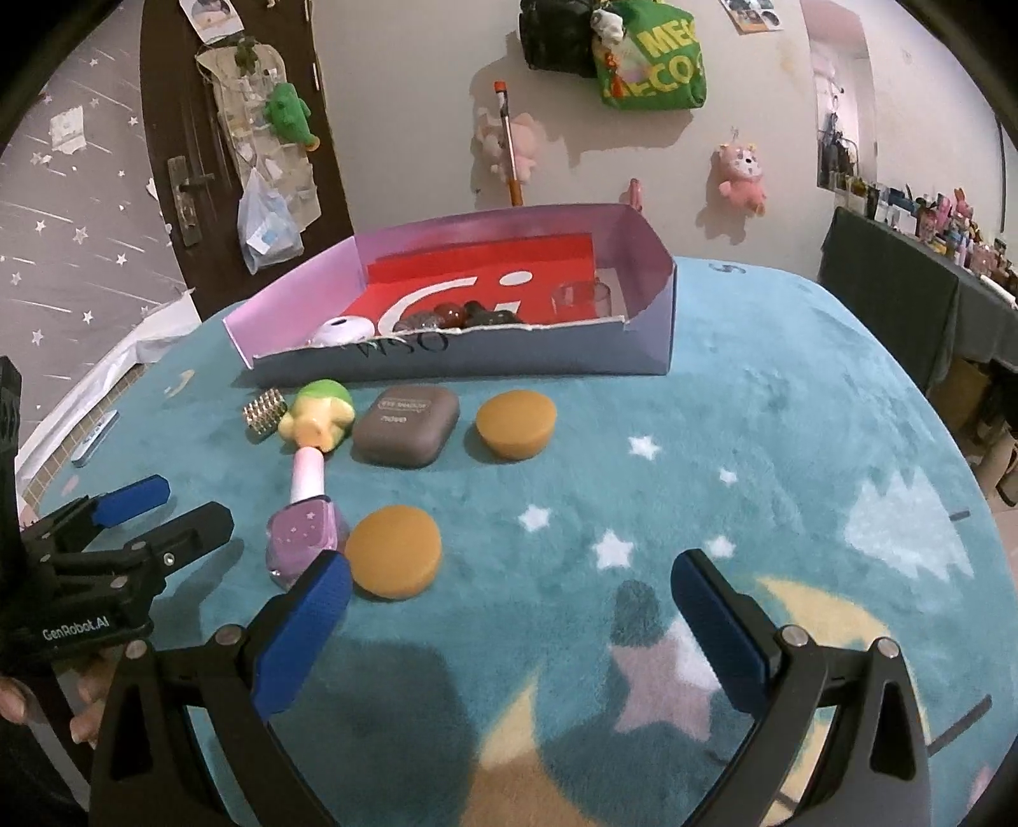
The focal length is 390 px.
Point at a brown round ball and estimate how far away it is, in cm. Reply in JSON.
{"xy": [514, 423], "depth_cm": 17.6}
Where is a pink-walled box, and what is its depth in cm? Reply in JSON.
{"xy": [270, 328], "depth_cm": 28.2}
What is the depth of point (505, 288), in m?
0.34
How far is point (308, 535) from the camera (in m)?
0.14
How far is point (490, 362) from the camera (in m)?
0.22
